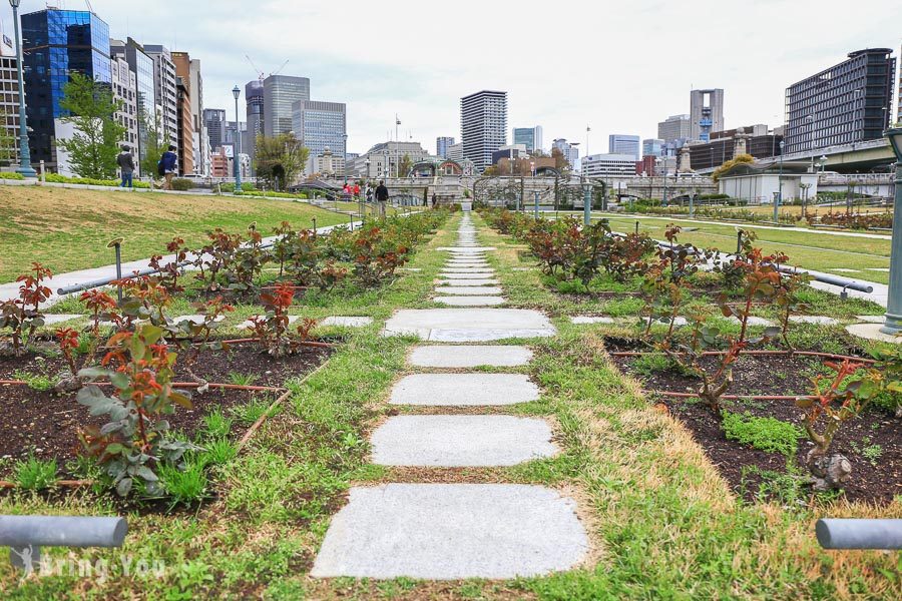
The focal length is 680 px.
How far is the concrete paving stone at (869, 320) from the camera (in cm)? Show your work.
Endpoints: (857, 317), (885, 320)
Actual size ≈ 27.2 cm
Size in the image = √((885 − 857)² + (320 − 317)²) = 28 px
Depth = focal length × actual size / size in the image = 680 × 27.2 / 28 = 660.6 cm
